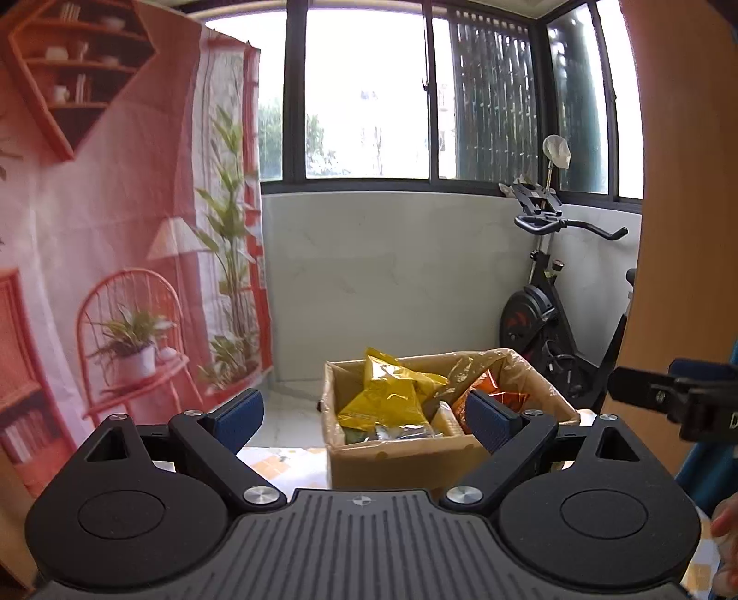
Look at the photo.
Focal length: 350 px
Which one's nearer, the checked tablecloth at (281, 466) or the exercise bike at (553, 323)? the checked tablecloth
ok so the open cardboard box at (396, 466) and the printed pink backdrop at (115, 254), which one is further away from the camera in this shot the printed pink backdrop
I'm checking: the yellow snack bag at (392, 393) further than 20 inches from the camera? no
